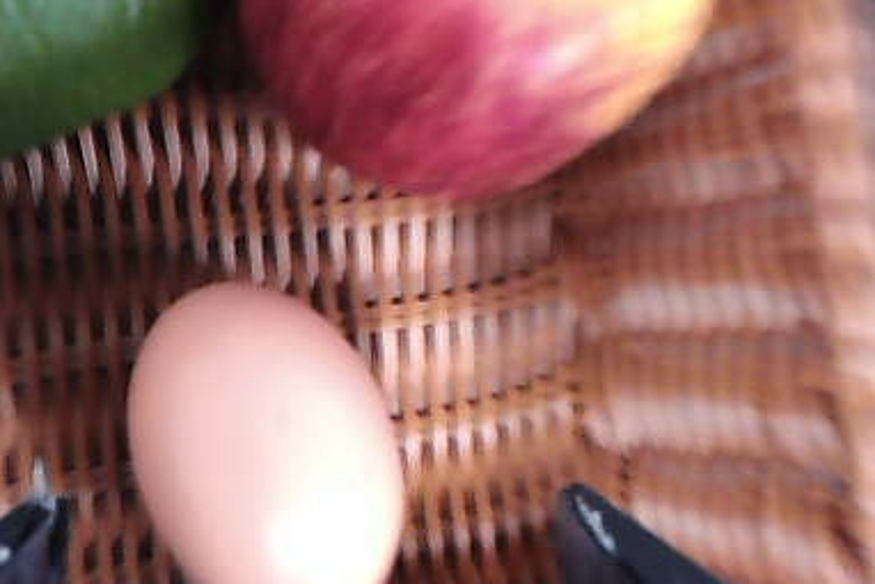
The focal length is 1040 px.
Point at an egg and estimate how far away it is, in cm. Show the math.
Location: (269, 472)
Edges: (143, 495), (389, 424)
Span in the image = √((389 − 143)² + (495 − 424)²) = 256 px
Actual span ≈ 4.3 cm
Depth = focal length × actual span / span in the image = 1040 × 4.3 / 256 = 17.5 cm
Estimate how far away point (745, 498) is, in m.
0.179
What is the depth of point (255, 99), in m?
0.203
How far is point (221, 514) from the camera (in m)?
0.165
